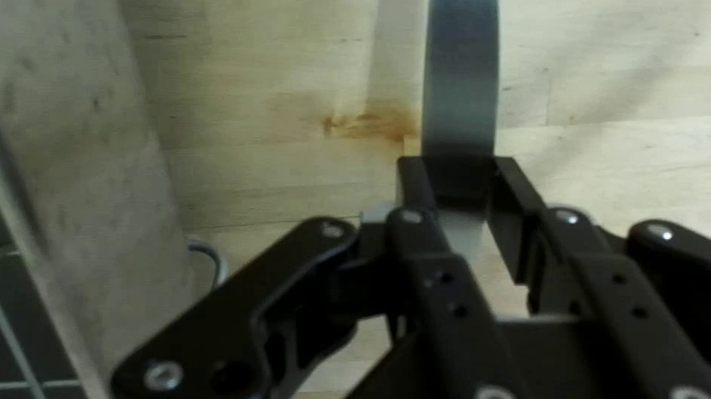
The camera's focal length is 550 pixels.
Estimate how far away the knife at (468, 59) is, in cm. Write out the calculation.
True size ≈ 2.0 cm
Opposite edges: (425, 58), (499, 61)
Size in the image = √((499 − 425)² + (61 − 58)²) = 74 px
Distance from the camera = focal length × true size / size in the image = 550 × 2.0 / 74 = 14.9 cm
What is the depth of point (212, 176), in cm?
24.8
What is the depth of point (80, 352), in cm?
12.9
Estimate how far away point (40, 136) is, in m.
0.11
